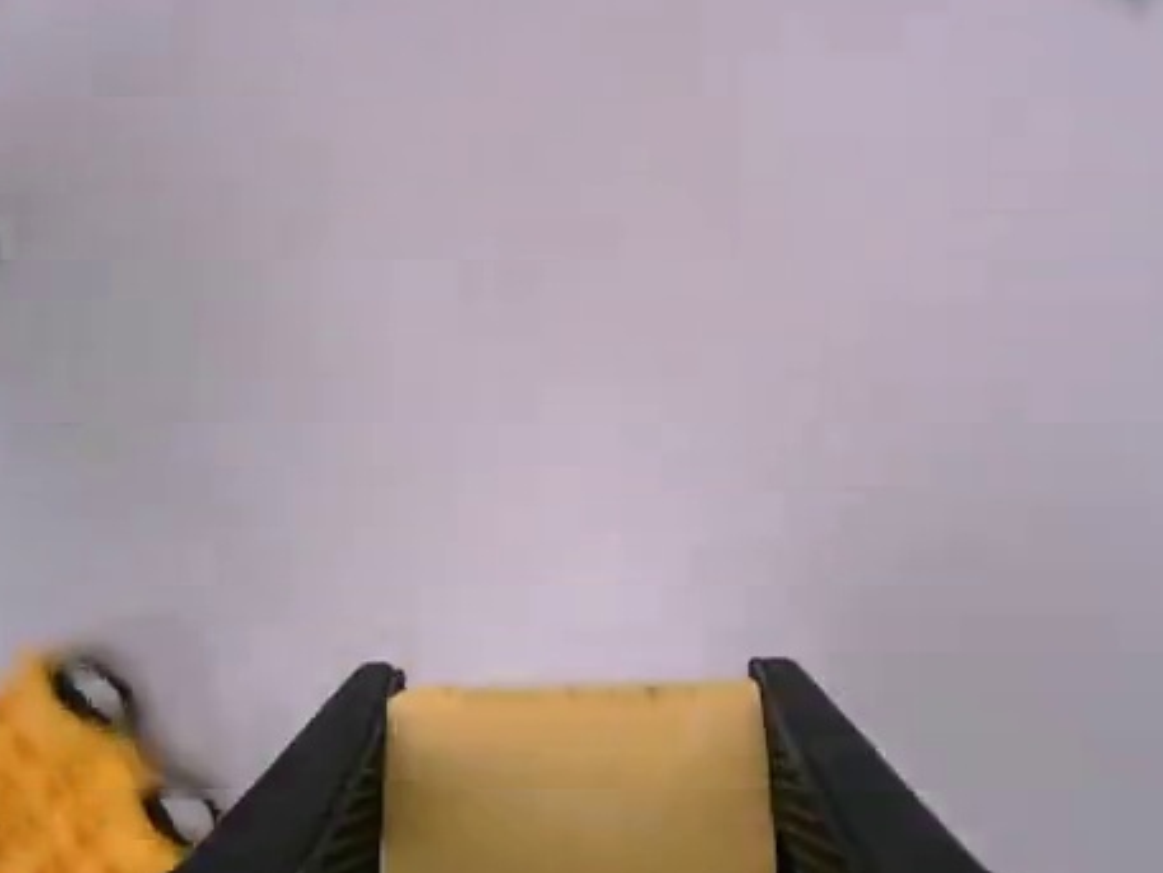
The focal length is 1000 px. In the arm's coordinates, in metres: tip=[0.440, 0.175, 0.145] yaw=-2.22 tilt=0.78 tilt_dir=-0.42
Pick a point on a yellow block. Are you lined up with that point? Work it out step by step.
Yellow block: pixel (581, 828)
Spot straight below the gripper: (590, 719)
Gap right in the image ≈ 0.003 m
Gap up in the image ≈ -0.008 m
Image right, in the arm's axes = (cos(yaw), sin(yaw)) = (cos(-2.22), sin(-2.22)) = (-0.605, -0.797)
Image up, in the arm's axes = (-sin(yaw), cos(yaw)) = (0.797, -0.605)
Move = gap right * image right + gap up * image up = 0.003 * (-0.605, -0.797) + (-0.008) * (0.797, -0.605) = (-0.008, 0.002) m
New position = tip + move = (0.440, 0.175) + (-0.008, 0.002) = (0.432, 0.177) m
Distance to move = sqrt((-0.008)^2 + 0.002^2) = 0.008 m
Lined up (within 0.02 m)? 0.008 < 0.02, so yes
